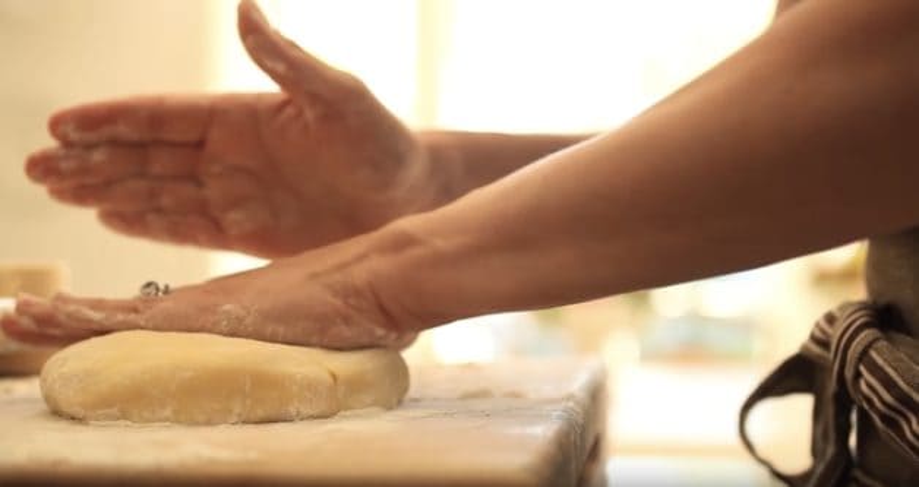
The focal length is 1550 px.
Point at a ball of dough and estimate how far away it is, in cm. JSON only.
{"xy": [214, 380], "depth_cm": 64.9}
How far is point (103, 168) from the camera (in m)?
0.845
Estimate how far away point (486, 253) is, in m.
0.658
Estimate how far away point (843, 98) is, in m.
0.596
